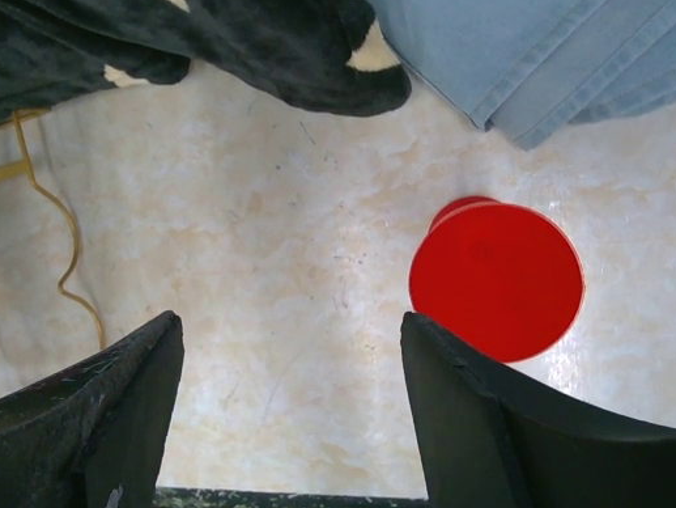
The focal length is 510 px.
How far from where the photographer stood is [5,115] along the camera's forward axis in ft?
1.518

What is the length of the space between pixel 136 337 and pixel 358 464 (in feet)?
1.302

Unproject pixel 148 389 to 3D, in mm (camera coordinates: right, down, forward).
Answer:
(-42, 30, 110)

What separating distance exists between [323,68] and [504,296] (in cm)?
19.9

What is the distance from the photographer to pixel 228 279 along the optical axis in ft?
1.547

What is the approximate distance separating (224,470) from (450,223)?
1.218ft

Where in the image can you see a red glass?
(496, 279)

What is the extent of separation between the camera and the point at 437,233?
26.2 cm

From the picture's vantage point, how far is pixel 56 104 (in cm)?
48.5

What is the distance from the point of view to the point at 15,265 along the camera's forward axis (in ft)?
1.702

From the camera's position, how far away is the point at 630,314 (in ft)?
1.332

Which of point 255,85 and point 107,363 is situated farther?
point 255,85

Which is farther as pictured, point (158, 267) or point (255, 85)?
point (158, 267)

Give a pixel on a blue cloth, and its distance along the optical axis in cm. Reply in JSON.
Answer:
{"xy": [541, 25], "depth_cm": 35.4}

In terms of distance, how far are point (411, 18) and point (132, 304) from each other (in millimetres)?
359

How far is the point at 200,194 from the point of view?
0.466 meters

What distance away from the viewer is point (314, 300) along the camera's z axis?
1.499ft

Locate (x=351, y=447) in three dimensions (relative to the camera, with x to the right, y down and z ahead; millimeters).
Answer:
(11, 175, 467)

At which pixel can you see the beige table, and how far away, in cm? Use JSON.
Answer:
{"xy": [283, 261], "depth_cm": 45.8}
